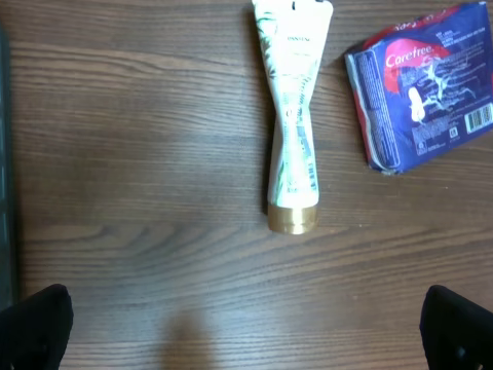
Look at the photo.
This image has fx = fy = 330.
Question: How far to go forward till I'm level with the white Pantene tube at (293, 21)?
1: 13.9 cm 2: 43.2 cm 3: 24.5 cm 4: 7.9 cm
Answer: 3

Question: how much to nudge the hand left or right for the white Pantene tube at (293, 21)
1: left by 4.5 cm 2: right by 4.5 cm
Answer: 2

